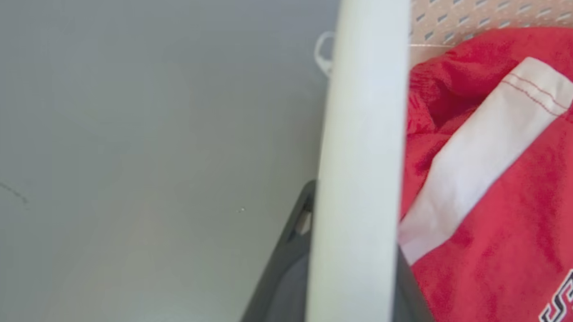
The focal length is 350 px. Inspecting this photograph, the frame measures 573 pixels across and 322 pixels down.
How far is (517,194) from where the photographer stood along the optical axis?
129 millimetres

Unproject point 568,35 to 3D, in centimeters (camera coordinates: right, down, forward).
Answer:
(12.5, -5.7, 14.3)

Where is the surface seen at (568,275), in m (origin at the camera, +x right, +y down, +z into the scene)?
(0.106, 0.043, 0.119)

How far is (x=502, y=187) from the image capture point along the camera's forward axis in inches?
5.18

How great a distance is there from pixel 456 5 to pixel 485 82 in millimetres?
36

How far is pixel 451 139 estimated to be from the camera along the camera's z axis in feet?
0.464

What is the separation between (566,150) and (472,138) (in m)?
0.036

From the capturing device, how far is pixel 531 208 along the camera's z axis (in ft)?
0.415

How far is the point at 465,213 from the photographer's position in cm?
13.2

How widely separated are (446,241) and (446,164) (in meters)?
0.031

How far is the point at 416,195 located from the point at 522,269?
4.8cm

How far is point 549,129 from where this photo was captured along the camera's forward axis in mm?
130

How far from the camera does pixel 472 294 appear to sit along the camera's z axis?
0.405 feet

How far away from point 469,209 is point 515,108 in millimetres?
47

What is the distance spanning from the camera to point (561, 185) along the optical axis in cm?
12.5

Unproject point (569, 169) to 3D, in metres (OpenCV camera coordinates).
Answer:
(0.111, 0.003, 0.126)

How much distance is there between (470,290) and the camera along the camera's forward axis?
12.4cm
